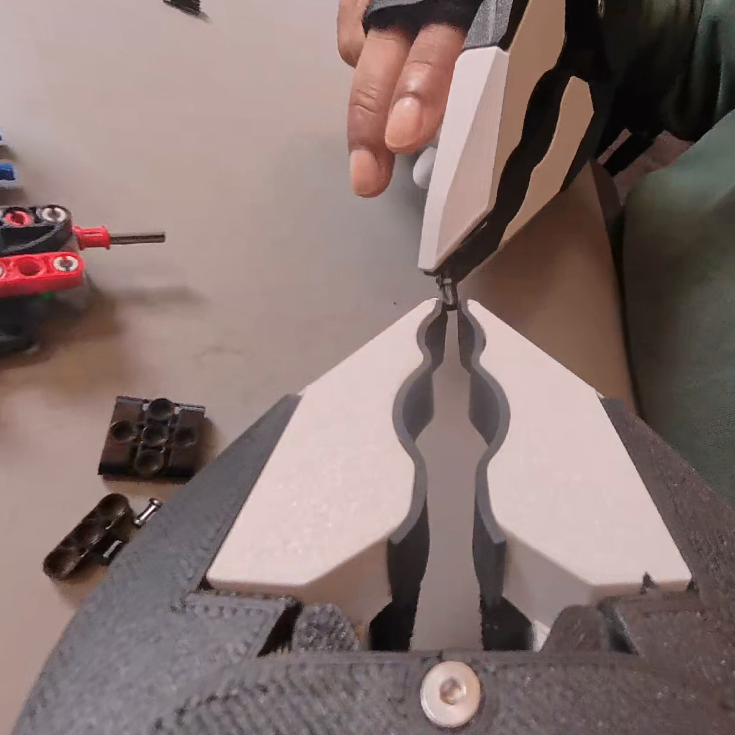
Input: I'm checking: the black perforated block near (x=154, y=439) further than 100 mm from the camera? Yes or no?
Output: Yes
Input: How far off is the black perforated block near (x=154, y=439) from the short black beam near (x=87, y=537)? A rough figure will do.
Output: I get 29 mm.
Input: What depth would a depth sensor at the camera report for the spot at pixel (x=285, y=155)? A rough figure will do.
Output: The camera is 231 mm from the spot at pixel (x=285, y=155).
